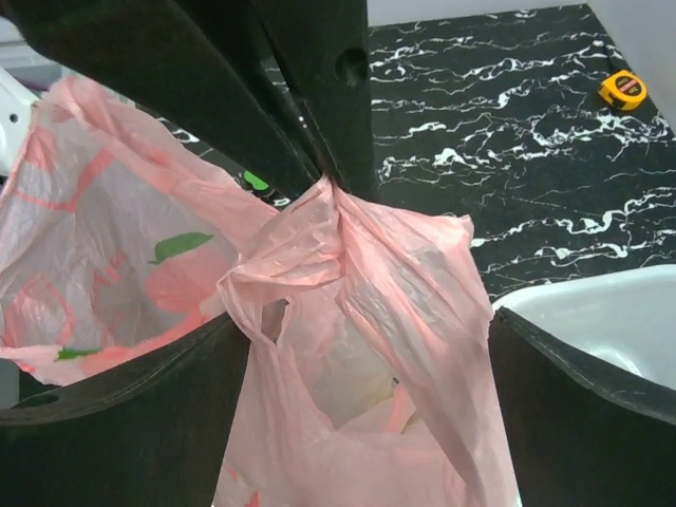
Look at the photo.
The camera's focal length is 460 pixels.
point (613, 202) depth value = 568 millimeters
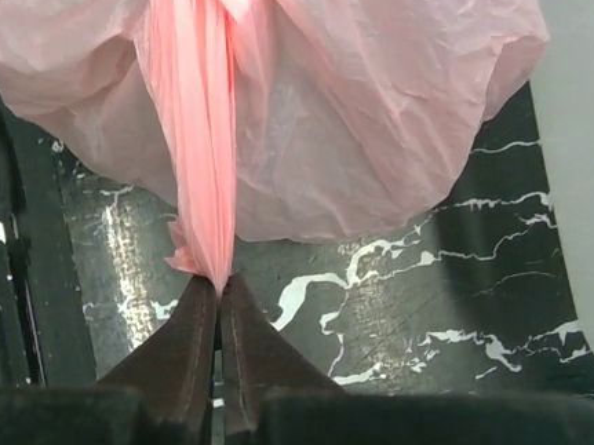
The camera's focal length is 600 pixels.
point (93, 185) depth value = 300 millimeters
